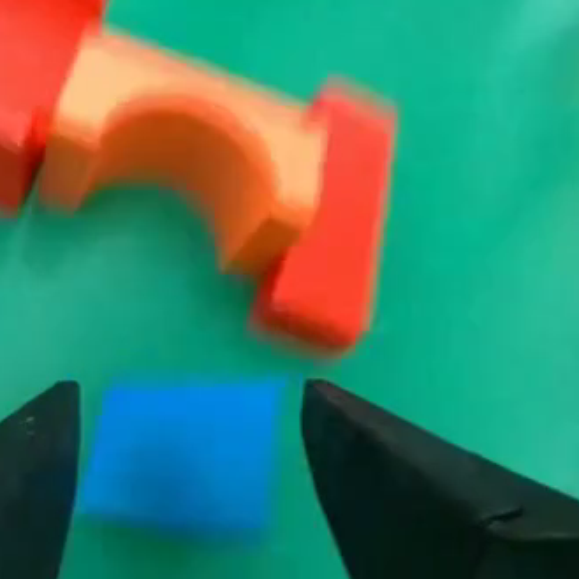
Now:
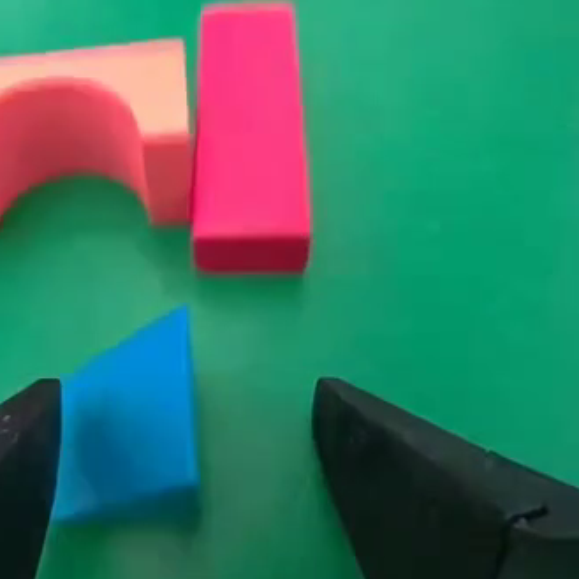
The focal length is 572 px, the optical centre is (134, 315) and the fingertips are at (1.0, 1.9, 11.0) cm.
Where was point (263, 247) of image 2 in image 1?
[320, 330]
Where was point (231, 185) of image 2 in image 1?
[313, 268]
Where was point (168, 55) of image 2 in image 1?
[312, 140]
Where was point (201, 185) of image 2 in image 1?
[289, 258]
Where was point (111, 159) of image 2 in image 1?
[209, 195]
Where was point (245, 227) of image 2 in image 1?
[316, 311]
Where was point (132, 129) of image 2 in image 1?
[262, 193]
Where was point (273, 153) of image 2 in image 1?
[349, 256]
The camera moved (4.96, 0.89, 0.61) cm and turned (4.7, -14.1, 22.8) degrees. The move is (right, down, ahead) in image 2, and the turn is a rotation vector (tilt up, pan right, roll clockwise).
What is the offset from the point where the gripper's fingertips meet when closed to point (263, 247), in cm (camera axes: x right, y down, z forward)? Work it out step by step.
Match in image 1: (320, 330)
Lens distortion: small
Without the rotation = (320, 330) rotated by (-4.7, 14.1, -22.8) degrees = (489, 268)
Disparity in x = 489 - 263 = 226 px
Pixels from centre = 489 - 134 = 355 px
Depth = (focal length * move right - pixels from centre * move ahead) / disparity = (572 * 4.96 - 355 * 0.61) / 226 = (2837.12 - 216.55) / 226 = 2620.57 / 226 = 11.6 cm
Right of the camera = (x - centre x) * depth / focal length = (263 - 134) * 11.6 / 572 = 2.6 cm
Down from the camera = (y - centre y) * depth / focal length = (247 - 315) * 11.6 / 572 = -1.4 cm
Offset = (right, down, depth) - fingertips = (2.6, -1.4, 11.6) - (1.0, 1.9, 11.0) = (1.6, -3.3, 0.6) cm
Is that point where the fingertips would close? no
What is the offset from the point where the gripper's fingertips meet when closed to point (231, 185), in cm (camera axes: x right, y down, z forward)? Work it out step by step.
Match in image 1: (313, 268)
Lens distortion: small
Without the rotation = (313, 268) rotated by (-4.7, 14.1, -22.8) degrees = (450, 209)
Disparity in x = 450 - 231 = 219 px
Pixels from centre = 450 - 134 = 316 px
Depth = (focal length * move right - pixels from centre * move ahead) / disparity = (572 * 4.96 - 316 * 0.61) / 219 = (2837.12 - 192.76) / 219 = 2644.36 / 219 = 12.1 cm
Right of the camera = (x - centre x) * depth / focal length = (231 - 134) * 12.1 / 572 = 2.1 cm
Down from the camera = (y - centre y) * depth / focal length = (185 - 315) * 12.1 / 572 = -2.8 cm
Offset = (right, down, depth) - fingertips = (2.1, -2.8, 12.1) - (1.0, 1.9, 11.0) = (1.1, -4.7, 1.1) cm
Is that point where the fingertips would close? no
